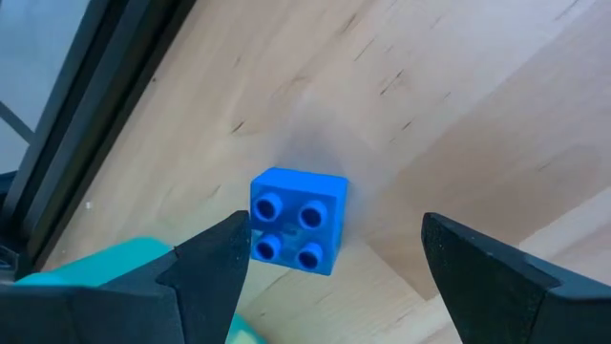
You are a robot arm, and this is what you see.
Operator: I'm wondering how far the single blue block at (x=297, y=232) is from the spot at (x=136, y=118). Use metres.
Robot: Roughly 0.091 m.
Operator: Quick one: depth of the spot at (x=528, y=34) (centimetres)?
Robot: Maybe 8.9 cm.
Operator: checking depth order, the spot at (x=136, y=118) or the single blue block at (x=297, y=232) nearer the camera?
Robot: The single blue block at (x=297, y=232) is closer to the camera.
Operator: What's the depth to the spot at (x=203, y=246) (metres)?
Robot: Roughly 0.078 m.
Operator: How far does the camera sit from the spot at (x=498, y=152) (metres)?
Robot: Looks like 0.100 m.
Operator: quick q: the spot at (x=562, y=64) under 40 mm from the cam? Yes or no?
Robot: No
